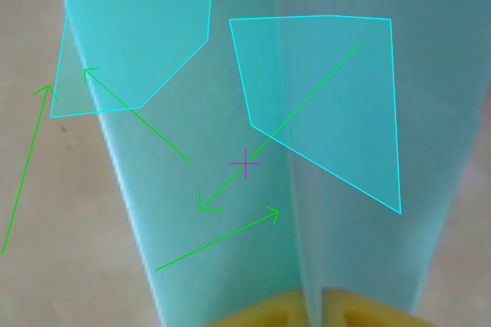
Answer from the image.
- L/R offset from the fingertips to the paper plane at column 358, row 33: 0.9 cm to the right.
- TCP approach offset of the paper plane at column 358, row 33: 4.4 cm.
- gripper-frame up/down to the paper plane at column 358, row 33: 3.3 cm up.
